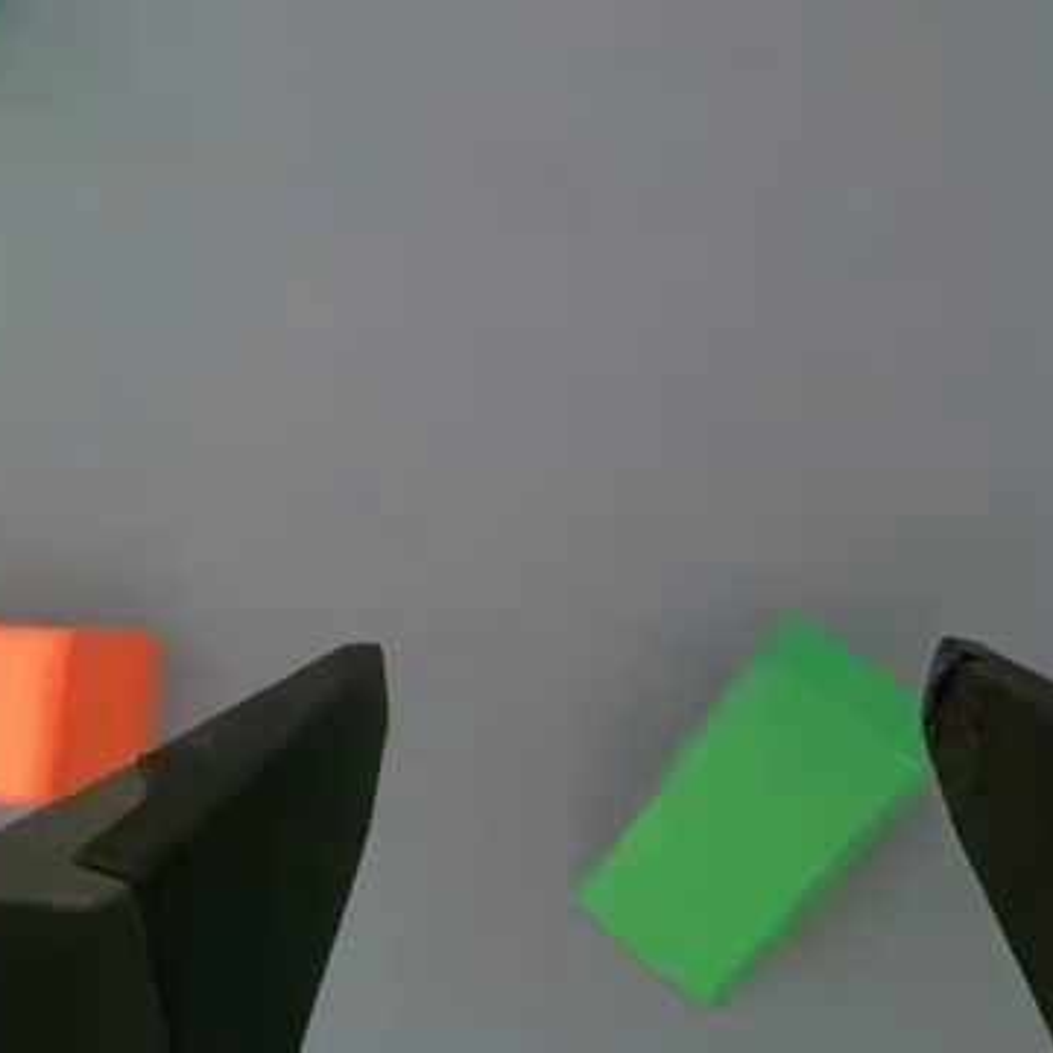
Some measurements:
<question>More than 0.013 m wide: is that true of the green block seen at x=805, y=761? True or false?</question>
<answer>true</answer>
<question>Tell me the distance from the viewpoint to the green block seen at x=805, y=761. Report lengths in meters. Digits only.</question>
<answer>0.147</answer>
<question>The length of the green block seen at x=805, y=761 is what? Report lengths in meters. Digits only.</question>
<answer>0.061</answer>
